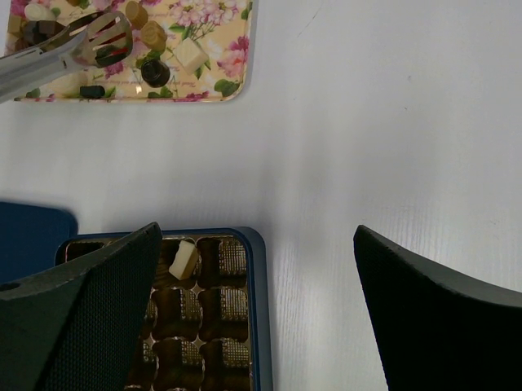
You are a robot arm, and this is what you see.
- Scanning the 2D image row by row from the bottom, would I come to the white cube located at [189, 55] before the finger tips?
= no
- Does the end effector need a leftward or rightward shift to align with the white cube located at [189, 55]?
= left
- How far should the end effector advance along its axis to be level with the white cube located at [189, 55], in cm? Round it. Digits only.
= 23
